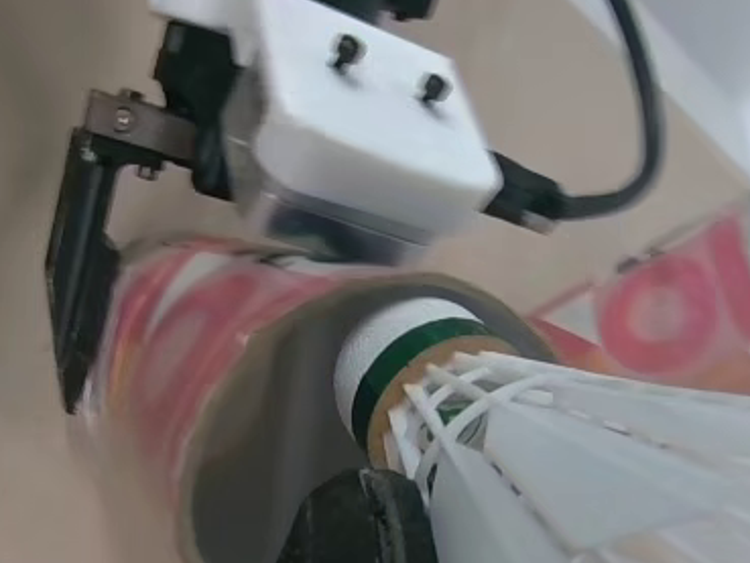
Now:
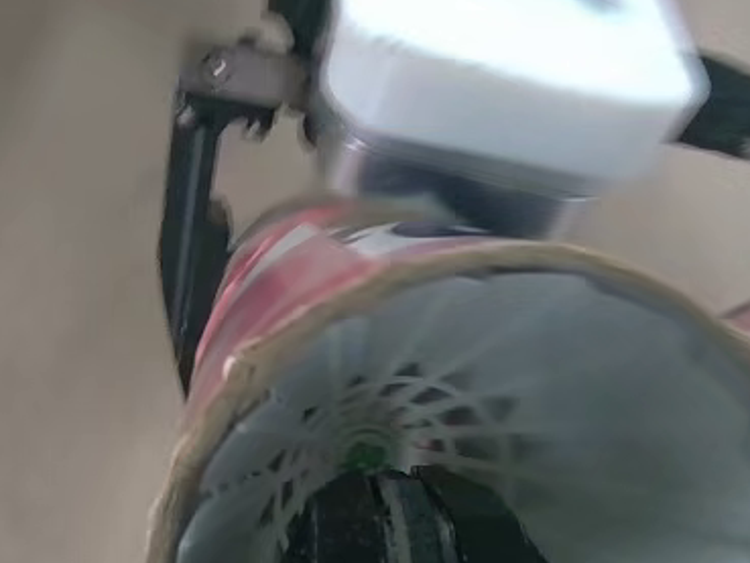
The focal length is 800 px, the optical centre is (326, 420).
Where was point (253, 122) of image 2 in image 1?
[144, 167]
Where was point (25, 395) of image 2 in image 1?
out of view
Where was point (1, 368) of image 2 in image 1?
out of view
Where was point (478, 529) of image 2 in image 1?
on the gripper
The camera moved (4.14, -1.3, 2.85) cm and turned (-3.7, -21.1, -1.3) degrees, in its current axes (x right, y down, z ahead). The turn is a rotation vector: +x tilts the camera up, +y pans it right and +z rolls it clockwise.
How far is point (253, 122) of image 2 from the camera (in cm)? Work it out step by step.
In image 1: (144, 167)
Lens distortion: small
With the camera's turn undone = (144, 167) rotated by (3.7, 21.1, 1.3) degrees = (448, 112)
Disparity in x = 448 − 253 = 195 px
Pixels from centre = 448 − 326 = 122 px
Depth = (focal length × move right − pixels from centre × move ahead) ÷ disparity = (800 × 4.14 − 122 × 2.85) ÷ 195 = (3312 − 347.7) ÷ 195 = 2964.3 ÷ 195 = 15.2 cm
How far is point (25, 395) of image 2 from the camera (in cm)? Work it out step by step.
In image 1: out of view, so can't triangulate
Depth ≈ 20.5 cm
